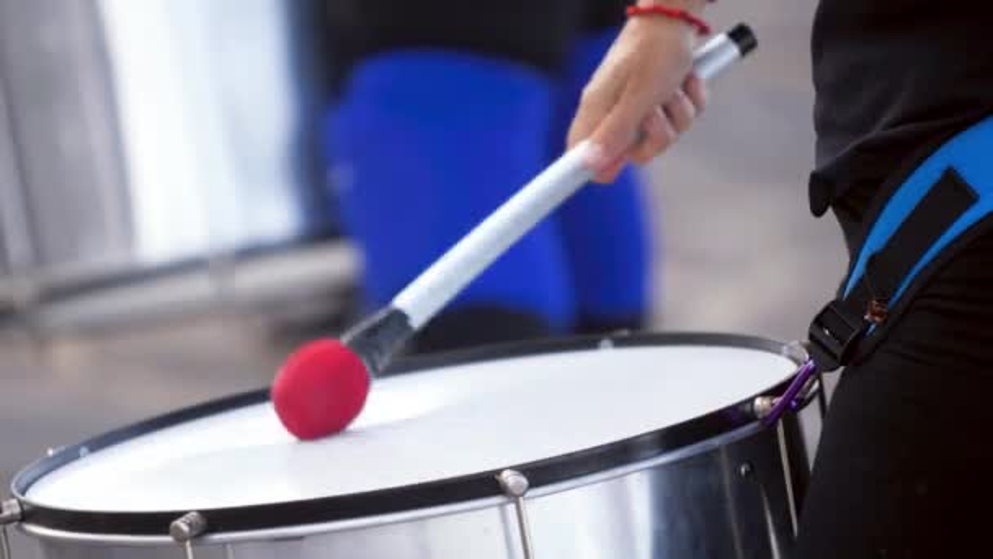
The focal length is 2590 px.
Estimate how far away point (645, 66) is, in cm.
175.2
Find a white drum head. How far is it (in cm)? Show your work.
Pixel: (417, 430)
Edges: (25, 496), (789, 365)
Span in the image = sqrt((789 - 25)^2 + (496 - 365)^2) = 775 px
True span: about 51.4 cm
Depth = focal length * true span / span in the image = 2590 * 51.4 / 775 = 171.8 cm
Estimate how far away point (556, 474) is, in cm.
151.8
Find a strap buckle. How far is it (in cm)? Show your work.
Pixel: (835, 335)
Edges: (820, 368), (846, 308)
Span in the image = sqrt((846 - 820)^2 + (368 - 308)^2) = 65 px
True span: about 4.0 cm
Depth = focal length * true span / span in the image = 2590 * 4.0 / 65 = 159.4 cm
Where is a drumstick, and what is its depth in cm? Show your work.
Pixel: (376, 339)
Edges: (281, 420), (745, 25)
Span in the image = sqrt((745 - 281)^2 + (420 - 25)^2) = 609 px
True span: about 41.7 cm
Depth = focal length * true span / span in the image = 2590 * 41.7 / 609 = 177.3 cm
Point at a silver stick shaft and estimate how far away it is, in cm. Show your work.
Pixel: (523, 211)
Edges: (402, 309), (732, 41)
Span in the image = sqrt((732 - 402)^2 + (309 - 41)^2) = 425 px
True span: about 29.2 cm
Depth = focal length * true span / span in the image = 2590 * 29.2 / 425 = 177.9 cm
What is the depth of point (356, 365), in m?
1.768
